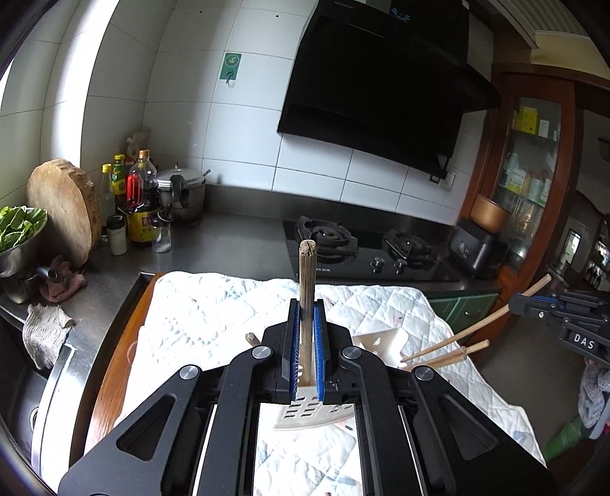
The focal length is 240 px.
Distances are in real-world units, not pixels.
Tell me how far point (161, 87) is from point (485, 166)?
181.6cm

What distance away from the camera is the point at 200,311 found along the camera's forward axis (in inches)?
17.49

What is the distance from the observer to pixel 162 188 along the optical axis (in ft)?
2.255

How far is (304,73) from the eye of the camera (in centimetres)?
75.1

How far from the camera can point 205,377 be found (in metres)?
0.062

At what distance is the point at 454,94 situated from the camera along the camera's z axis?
0.793 m

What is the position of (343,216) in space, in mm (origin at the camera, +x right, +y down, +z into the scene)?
(179, -152, 1155)

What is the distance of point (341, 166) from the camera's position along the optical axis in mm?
1060

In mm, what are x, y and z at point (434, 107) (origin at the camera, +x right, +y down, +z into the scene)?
(624, -683, 886)

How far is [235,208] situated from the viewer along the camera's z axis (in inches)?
40.17

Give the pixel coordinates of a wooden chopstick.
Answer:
(306,290)

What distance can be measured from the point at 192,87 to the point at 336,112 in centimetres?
63.4

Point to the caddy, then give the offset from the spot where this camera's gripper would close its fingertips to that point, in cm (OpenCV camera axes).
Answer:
(381,343), offset (11.0, 11.0, 18.6)

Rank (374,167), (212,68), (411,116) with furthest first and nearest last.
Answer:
1. (374,167)
2. (411,116)
3. (212,68)

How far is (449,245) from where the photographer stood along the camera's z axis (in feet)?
3.648

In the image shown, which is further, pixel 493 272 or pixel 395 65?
pixel 493 272

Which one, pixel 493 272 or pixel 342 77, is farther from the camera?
pixel 493 272

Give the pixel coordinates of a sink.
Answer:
(23,382)

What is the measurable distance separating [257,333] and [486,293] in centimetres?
110.6

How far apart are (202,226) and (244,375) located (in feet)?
2.886
